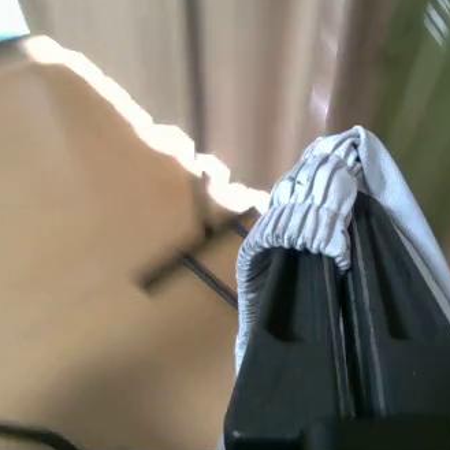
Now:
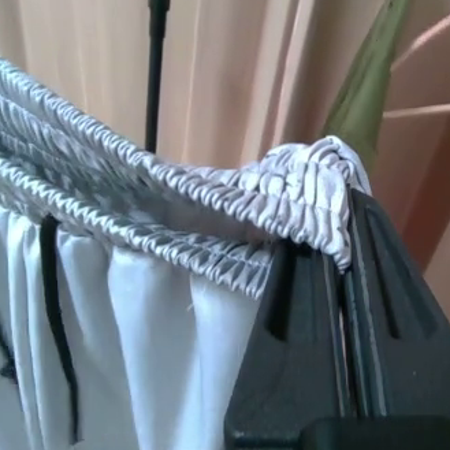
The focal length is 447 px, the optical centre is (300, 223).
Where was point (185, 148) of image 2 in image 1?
[234, 46]
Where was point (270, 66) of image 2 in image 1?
out of view
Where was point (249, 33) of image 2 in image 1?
out of view
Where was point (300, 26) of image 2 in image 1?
out of view
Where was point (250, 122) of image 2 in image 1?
[311, 4]
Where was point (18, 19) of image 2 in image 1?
out of view
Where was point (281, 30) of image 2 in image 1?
out of view
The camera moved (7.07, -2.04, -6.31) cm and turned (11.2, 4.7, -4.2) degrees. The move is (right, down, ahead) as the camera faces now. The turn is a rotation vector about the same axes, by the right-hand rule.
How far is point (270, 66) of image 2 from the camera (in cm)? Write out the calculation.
Match in image 1: out of view, so can't triangulate
Depth by eye: about 77.3 cm
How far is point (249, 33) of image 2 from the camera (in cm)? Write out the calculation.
Match in image 1: out of view, so can't triangulate
Depth by eye: about 73.9 cm
